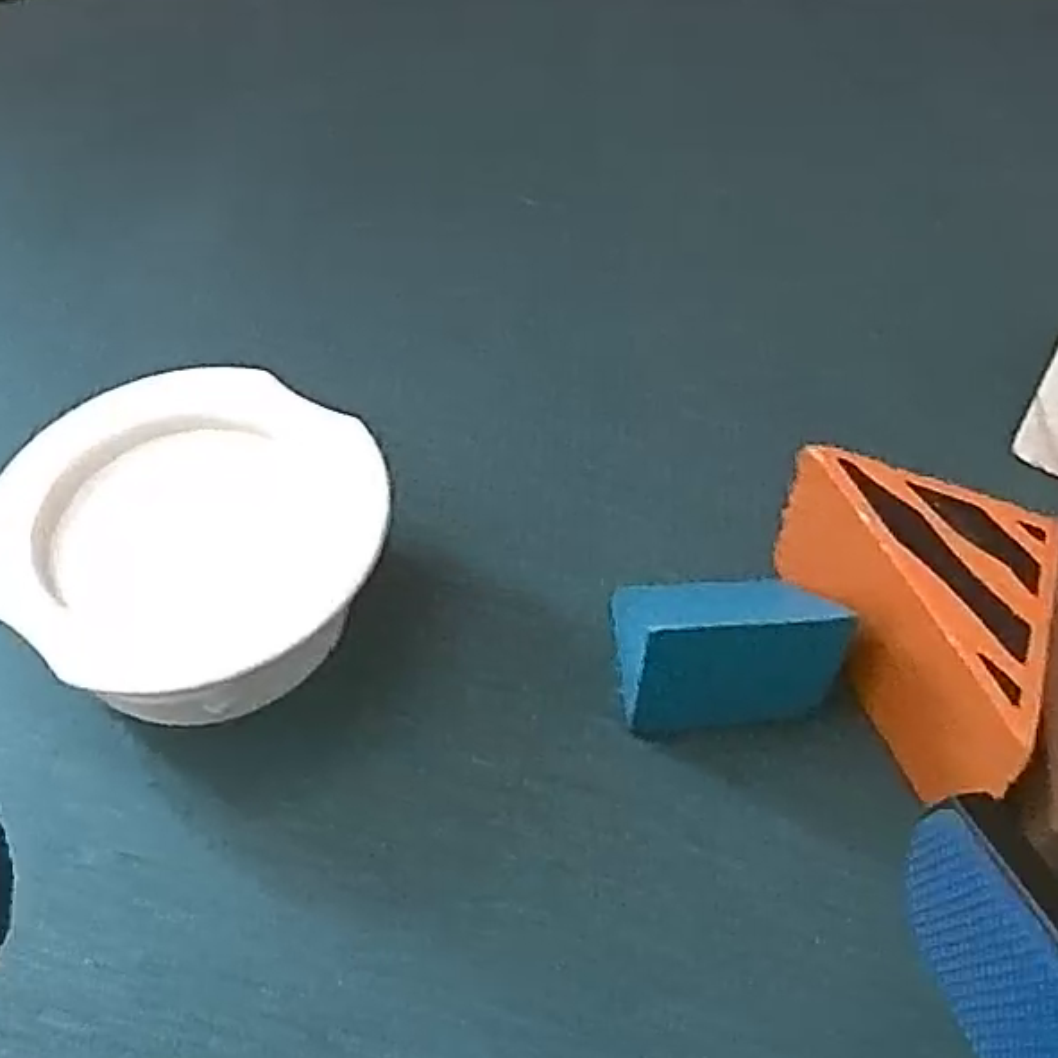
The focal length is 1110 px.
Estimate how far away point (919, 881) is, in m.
0.10
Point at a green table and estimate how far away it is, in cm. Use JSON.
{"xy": [462, 230], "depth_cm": 25.2}
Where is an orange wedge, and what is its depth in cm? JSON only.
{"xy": [937, 641], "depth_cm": 13.5}
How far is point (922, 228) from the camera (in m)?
0.25
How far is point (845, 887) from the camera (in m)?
0.14
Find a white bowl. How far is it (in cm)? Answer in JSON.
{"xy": [185, 543], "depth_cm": 16.2}
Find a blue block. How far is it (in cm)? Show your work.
Location: (722, 654)
Edges: (615, 664), (849, 651)
Size in the image = √((849 - 615)² + (664 - 651)²) = 234 px
True size ≈ 3.2 cm
Distance from the camera = focal length · true size / size in the image = 1110 · 3.2 / 234 = 15.2 cm
